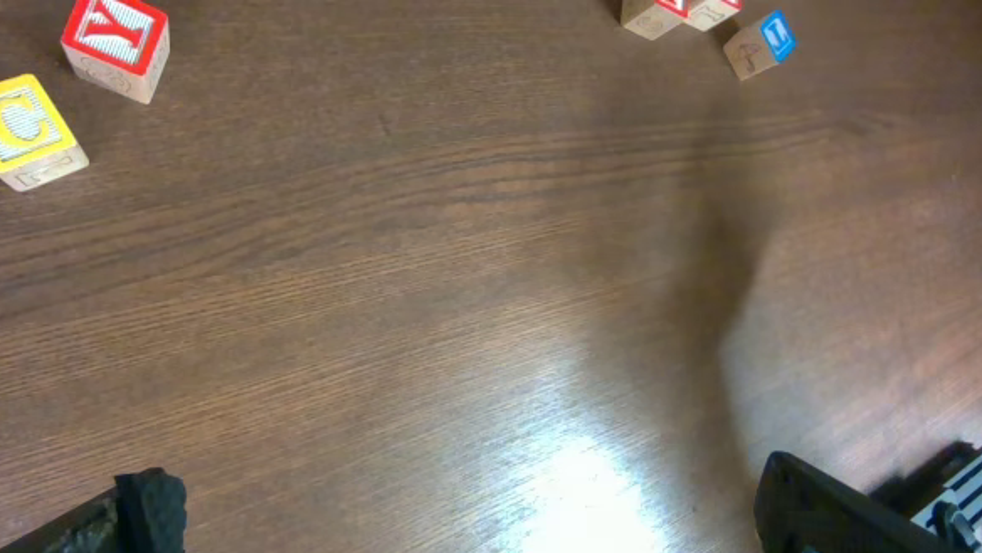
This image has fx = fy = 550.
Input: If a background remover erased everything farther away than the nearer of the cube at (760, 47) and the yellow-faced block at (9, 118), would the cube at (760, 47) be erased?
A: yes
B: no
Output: A
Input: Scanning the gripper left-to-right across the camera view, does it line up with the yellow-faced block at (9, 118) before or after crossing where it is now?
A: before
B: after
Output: A
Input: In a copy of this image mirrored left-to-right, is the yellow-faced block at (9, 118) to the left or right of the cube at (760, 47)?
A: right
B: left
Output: A
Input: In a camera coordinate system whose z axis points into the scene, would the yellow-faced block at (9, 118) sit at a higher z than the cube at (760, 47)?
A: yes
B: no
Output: B
